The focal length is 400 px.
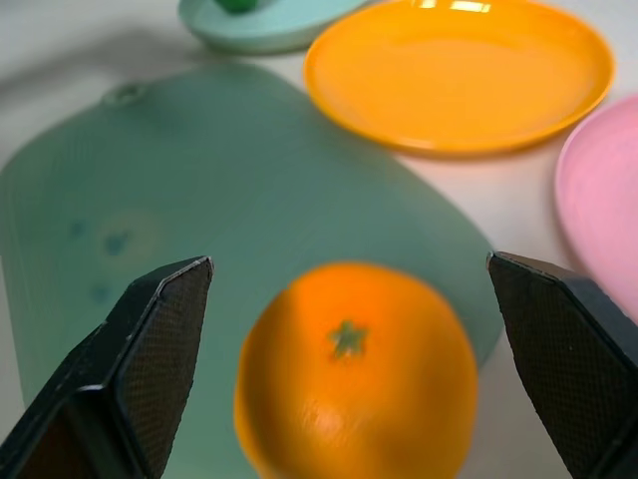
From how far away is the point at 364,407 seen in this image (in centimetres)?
10.4

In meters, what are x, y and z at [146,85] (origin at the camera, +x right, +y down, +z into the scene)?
(-0.143, -0.130, 0.335)

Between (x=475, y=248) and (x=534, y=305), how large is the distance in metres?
0.118

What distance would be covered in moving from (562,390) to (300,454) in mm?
64

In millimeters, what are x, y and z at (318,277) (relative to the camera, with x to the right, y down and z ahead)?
(1, 13, 128)

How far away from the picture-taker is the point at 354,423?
102 millimetres

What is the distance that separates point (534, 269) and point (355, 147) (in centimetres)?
18.2

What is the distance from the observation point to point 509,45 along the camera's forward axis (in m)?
0.301

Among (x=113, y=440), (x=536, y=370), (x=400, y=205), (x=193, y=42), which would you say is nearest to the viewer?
(x=113, y=440)

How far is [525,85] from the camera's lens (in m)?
0.266

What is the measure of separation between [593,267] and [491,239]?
0.043 meters

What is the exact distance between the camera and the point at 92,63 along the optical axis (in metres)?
0.376

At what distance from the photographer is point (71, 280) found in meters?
0.213

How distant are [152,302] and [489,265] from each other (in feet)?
0.255

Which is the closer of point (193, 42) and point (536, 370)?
point (536, 370)

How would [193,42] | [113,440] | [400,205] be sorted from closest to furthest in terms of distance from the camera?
[113,440], [400,205], [193,42]

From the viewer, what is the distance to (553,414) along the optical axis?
0.072 meters

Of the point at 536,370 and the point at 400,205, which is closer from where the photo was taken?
the point at 536,370

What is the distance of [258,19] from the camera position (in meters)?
0.386

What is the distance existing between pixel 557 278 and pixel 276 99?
259 millimetres

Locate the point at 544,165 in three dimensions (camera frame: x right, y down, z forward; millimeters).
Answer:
(128, -40, 218)

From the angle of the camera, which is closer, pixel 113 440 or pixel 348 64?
pixel 113 440

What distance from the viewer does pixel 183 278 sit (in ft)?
0.267
